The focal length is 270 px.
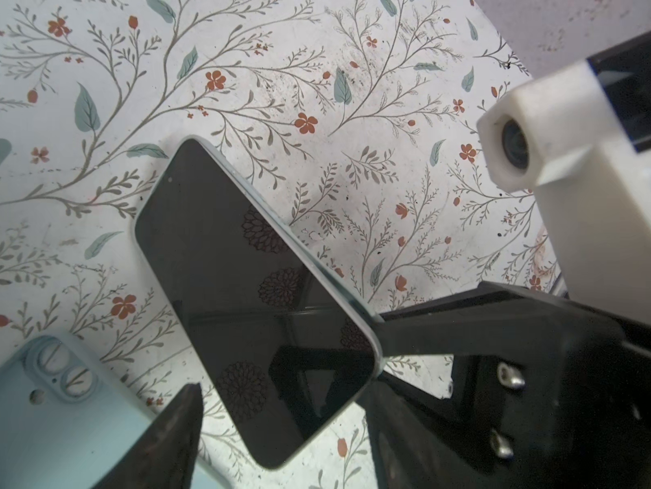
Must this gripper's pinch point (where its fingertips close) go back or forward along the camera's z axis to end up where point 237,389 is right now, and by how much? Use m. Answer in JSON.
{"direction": "forward", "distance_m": 0.031}

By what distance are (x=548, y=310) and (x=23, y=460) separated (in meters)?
0.245

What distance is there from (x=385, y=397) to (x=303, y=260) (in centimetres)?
5.6

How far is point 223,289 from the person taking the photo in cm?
12.9

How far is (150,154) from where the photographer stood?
0.171 m

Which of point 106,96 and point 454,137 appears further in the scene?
point 454,137

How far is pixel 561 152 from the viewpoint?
0.317ft

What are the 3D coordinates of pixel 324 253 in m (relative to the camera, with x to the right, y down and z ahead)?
(-0.003, 0.006, 0.209)

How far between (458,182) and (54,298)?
1.050 ft

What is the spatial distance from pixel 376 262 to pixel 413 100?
15.1cm

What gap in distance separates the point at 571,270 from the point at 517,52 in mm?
395

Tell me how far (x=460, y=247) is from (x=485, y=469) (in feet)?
0.614

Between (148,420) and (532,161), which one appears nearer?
(532,161)

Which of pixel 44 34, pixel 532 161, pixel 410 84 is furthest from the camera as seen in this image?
pixel 410 84

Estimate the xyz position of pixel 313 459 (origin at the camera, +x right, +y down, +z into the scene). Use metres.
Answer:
(-0.009, 0.133, 0.183)

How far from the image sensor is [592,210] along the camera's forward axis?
103 millimetres

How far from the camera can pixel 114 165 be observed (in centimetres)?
16.1

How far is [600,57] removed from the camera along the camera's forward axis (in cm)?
9.2

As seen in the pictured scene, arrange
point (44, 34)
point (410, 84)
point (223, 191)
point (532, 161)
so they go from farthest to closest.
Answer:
point (410, 84) > point (44, 34) > point (223, 191) > point (532, 161)

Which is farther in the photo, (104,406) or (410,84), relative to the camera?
(410,84)

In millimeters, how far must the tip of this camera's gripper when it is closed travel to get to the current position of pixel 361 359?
34

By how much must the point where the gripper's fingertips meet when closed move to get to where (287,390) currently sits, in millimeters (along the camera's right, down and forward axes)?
(-2, 9, 25)

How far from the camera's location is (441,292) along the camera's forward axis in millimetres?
245

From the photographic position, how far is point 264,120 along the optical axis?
0.681 feet

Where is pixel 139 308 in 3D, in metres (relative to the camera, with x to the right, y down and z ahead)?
(-0.116, 0.037, 0.155)

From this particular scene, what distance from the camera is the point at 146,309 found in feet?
0.513

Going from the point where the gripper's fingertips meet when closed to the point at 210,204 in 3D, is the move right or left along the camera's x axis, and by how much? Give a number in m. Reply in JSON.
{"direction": "left", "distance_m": 0.044}
